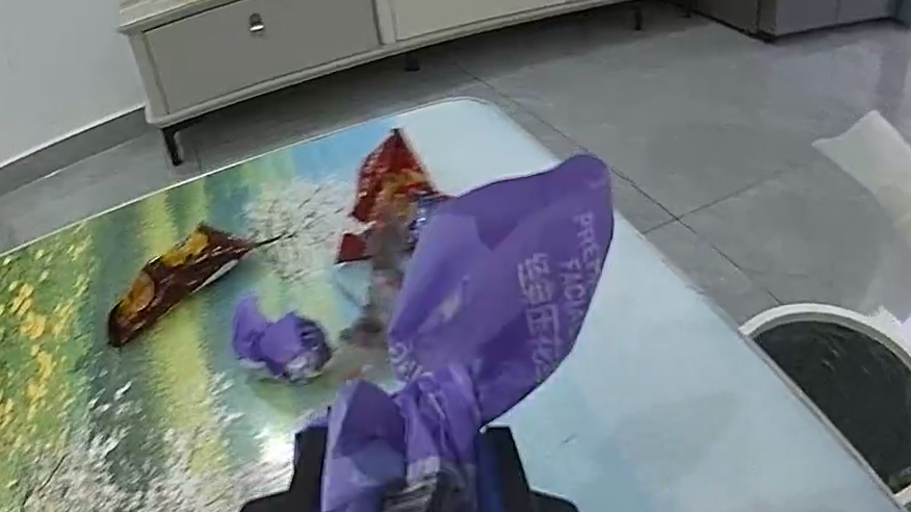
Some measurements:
(1) Would the small purple wrapper seen at (285, 348) sit on the right once the photo is rotated through 180 degrees?
Solution: yes
(2) If this image were projected onto a thin translucent screen, which side of the small purple wrapper seen at (285, 348) would the crumpled purple wrapper seen at (483, 306) seem to be on, right or left, to someone standing behind the screen?
Solution: left
(3) Rebuilding this photo as paper cutout layers, should the crumpled purple wrapper seen at (483, 306) be placed behind the brown wrapper seen at (171, 285)?
Solution: no
